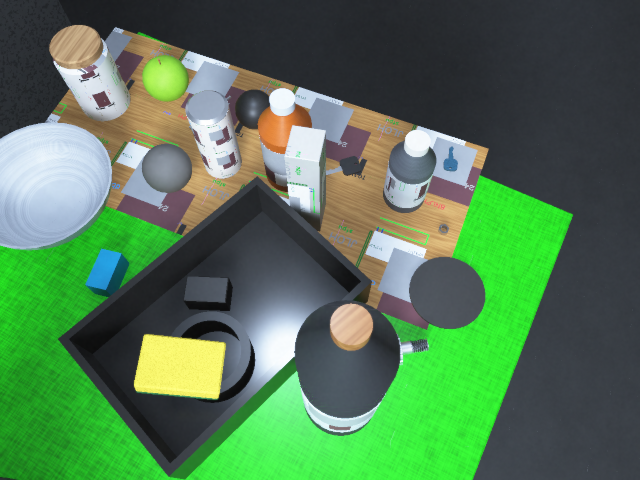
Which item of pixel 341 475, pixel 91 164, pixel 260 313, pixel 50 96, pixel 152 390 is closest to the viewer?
pixel 152 390

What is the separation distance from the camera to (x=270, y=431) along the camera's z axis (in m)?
0.666

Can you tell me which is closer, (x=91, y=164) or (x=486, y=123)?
(x=91, y=164)

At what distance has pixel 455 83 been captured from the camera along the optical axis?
5.823 ft

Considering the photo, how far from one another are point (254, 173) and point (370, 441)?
0.392 m

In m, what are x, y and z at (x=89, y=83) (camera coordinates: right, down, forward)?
(-0.312, -0.212, 0.770)

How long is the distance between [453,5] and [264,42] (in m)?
0.648

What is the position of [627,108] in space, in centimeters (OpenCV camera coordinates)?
(93.4, -40.0, 173.1)

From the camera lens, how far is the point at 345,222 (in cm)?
77.9

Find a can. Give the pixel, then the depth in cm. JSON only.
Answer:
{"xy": [214, 133], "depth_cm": 70.7}

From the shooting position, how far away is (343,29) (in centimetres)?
187.0

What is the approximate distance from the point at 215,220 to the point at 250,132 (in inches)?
7.71

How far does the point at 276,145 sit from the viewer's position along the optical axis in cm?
69.7

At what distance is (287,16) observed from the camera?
1.896 meters

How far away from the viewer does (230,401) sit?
26.68 inches

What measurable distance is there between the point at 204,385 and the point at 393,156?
35.1cm

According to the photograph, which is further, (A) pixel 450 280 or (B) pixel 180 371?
(A) pixel 450 280

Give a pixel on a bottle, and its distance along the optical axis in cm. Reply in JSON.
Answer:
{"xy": [345, 364], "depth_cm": 42.3}

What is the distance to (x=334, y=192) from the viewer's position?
79.8 centimetres
